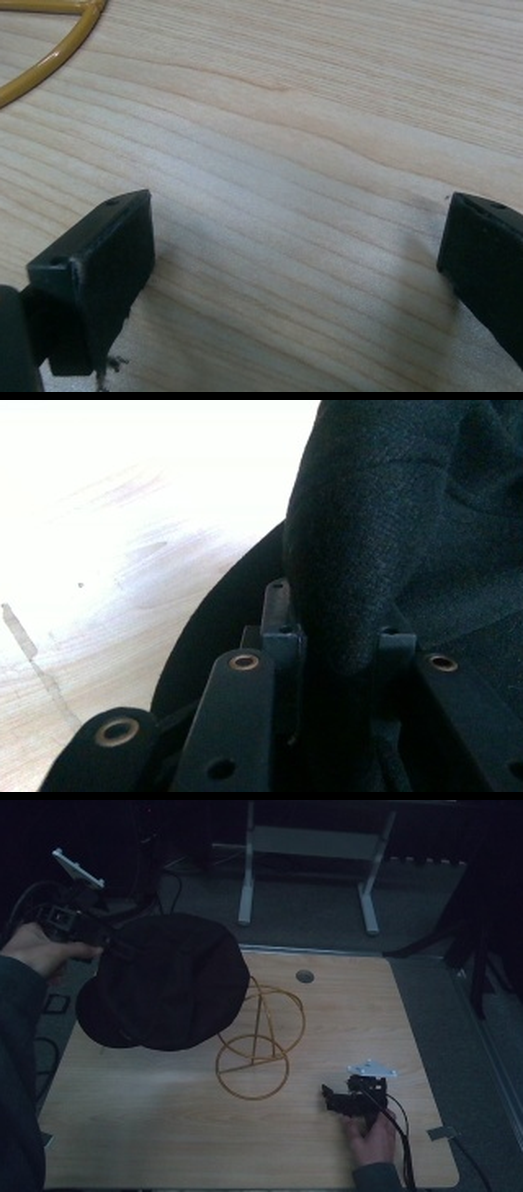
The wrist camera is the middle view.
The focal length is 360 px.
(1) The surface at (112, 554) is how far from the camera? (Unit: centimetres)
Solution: 37.3 centimetres.
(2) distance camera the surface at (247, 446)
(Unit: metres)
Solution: 0.439 metres.
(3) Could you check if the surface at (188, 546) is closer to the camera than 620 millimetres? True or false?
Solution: True.
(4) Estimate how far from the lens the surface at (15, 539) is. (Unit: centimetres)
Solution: 35.2 centimetres.
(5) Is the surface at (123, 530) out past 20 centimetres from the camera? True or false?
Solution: True.
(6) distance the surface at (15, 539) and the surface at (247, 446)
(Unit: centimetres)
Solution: 26.6 centimetres.
